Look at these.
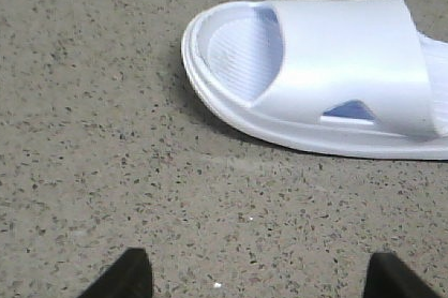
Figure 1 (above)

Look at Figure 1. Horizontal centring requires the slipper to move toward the left.
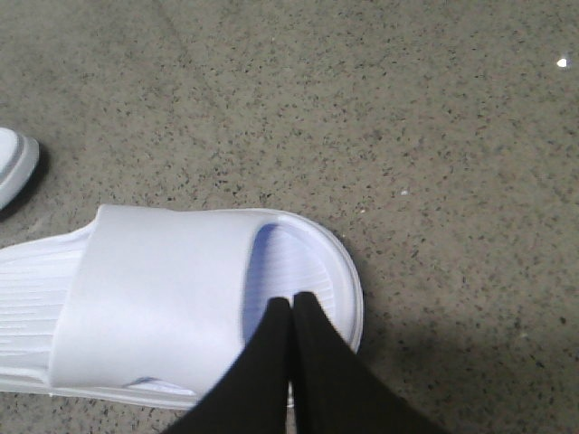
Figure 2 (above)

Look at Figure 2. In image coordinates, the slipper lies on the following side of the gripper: left.
